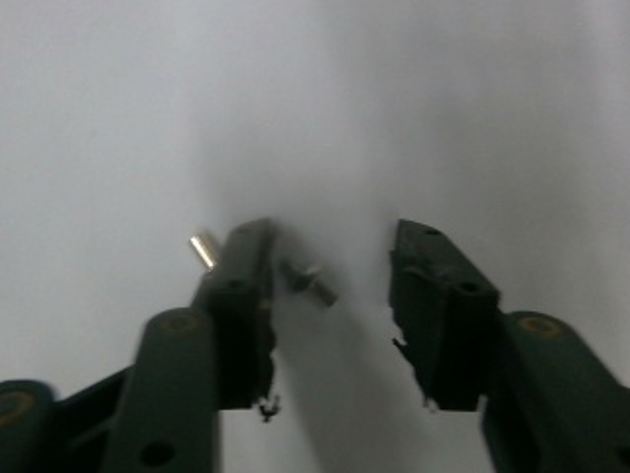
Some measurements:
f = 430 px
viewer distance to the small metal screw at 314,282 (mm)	111
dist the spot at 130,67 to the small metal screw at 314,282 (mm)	70
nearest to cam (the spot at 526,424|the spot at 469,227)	spot at 526,424
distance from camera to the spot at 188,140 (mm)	104
